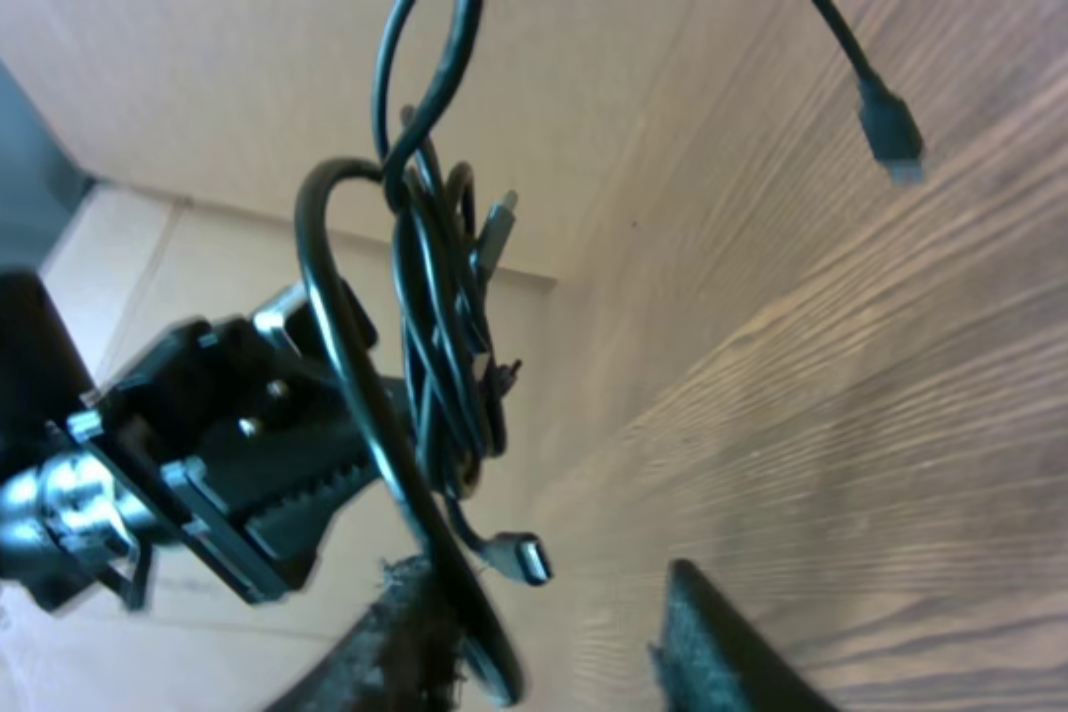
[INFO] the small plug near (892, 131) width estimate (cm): 2
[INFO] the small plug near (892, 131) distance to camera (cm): 29
